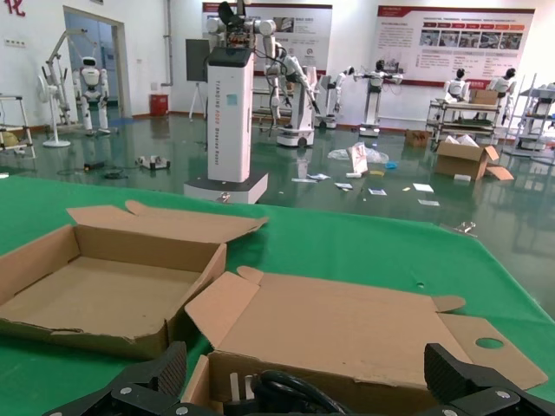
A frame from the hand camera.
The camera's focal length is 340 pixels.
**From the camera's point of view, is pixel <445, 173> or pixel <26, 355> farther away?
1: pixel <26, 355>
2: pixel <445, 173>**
2: pixel <445, 173>

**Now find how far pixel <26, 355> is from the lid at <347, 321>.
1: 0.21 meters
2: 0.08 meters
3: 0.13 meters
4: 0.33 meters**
4: 0.33 meters

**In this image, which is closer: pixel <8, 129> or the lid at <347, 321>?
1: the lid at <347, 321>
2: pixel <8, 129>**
1: the lid at <347, 321>

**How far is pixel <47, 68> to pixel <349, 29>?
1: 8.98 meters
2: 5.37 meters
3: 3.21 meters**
2: 5.37 meters

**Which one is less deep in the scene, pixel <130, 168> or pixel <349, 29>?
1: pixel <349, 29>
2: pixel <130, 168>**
2: pixel <130, 168>

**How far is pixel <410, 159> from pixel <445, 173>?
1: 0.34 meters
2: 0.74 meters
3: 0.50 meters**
2: 0.74 meters

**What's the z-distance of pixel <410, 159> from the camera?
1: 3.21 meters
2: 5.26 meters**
2: 5.26 meters

